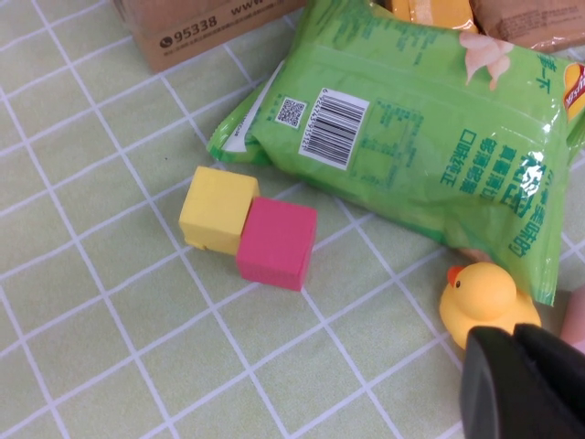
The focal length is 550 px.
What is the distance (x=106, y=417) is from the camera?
0.979 feet

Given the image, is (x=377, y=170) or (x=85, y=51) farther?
(x=85, y=51)

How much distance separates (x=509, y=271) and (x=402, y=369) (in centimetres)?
7.8

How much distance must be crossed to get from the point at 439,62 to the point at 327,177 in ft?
0.28

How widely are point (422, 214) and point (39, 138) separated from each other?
254 mm

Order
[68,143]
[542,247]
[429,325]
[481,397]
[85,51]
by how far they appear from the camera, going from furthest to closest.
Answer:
[85,51]
[68,143]
[429,325]
[542,247]
[481,397]

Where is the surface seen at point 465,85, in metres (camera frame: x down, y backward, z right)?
(-0.073, -0.286, 0.091)

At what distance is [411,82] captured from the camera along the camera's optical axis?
29.4 centimetres

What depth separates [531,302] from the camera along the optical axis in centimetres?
30.2

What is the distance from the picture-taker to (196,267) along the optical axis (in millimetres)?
331

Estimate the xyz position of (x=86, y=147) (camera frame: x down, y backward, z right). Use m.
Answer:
(-0.053, -0.367, -0.134)

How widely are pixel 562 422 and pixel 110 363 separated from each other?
275 mm

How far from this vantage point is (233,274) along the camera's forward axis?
1.078 feet

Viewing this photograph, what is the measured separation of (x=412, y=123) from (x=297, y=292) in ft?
0.38

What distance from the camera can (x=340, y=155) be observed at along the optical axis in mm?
308

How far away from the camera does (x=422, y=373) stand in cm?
30.3

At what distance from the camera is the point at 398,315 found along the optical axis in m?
0.32

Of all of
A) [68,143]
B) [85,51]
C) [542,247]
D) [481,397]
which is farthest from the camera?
[85,51]

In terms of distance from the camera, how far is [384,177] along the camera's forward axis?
0.30 metres

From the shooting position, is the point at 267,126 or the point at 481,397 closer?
the point at 481,397

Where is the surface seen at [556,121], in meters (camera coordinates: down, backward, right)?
(-0.055, -0.288, 0.138)

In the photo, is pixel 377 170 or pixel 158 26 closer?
pixel 377 170

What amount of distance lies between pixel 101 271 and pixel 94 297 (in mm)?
16
